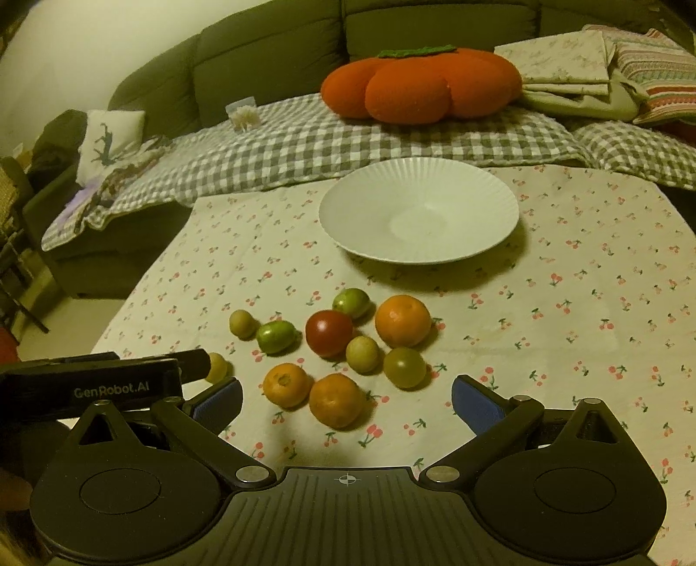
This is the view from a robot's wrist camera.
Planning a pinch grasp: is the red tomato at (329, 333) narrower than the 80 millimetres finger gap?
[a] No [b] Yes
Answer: b
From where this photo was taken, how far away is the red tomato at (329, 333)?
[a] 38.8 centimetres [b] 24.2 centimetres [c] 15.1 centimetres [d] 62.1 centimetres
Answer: b
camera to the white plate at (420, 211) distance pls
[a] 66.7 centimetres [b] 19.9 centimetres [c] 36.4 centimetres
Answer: c
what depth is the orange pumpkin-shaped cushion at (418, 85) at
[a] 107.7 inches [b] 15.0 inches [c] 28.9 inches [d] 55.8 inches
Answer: b
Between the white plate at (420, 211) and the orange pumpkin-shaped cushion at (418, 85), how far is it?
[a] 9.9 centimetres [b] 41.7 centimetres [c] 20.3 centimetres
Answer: c
